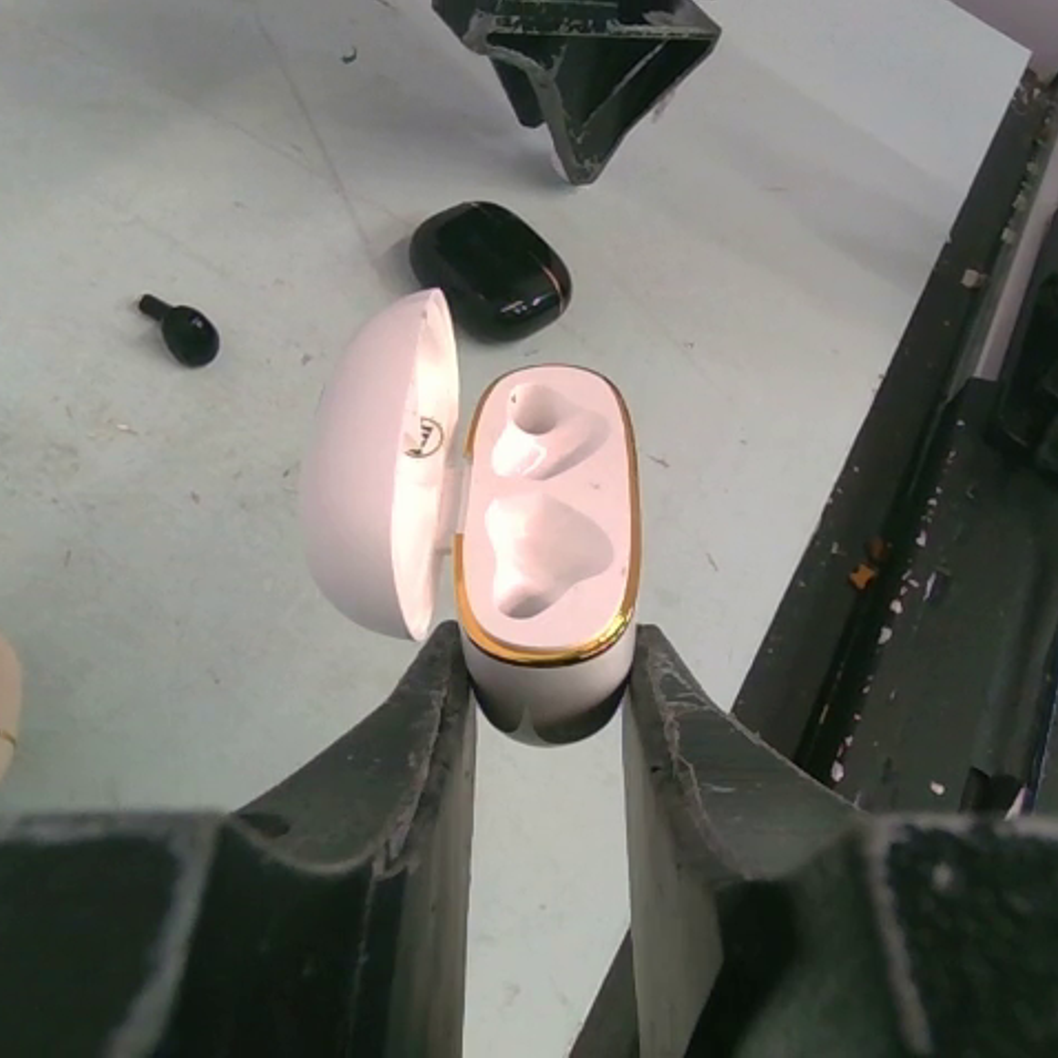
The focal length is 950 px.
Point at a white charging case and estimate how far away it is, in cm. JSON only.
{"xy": [512, 494], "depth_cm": 12.2}
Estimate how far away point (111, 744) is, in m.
0.222
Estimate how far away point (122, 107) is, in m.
0.331
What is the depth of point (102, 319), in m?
0.282
